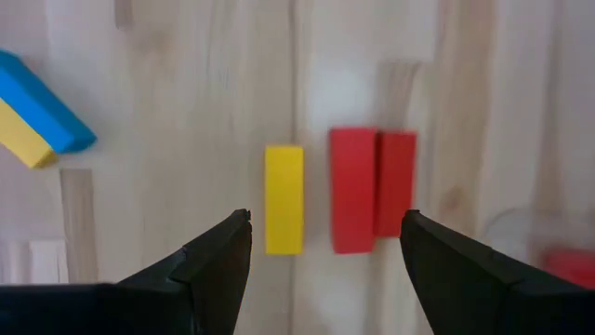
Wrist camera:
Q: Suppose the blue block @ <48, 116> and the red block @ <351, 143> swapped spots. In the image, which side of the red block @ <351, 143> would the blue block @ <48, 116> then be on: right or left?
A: Right.
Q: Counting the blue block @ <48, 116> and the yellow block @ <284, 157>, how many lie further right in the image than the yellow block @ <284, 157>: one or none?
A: None.
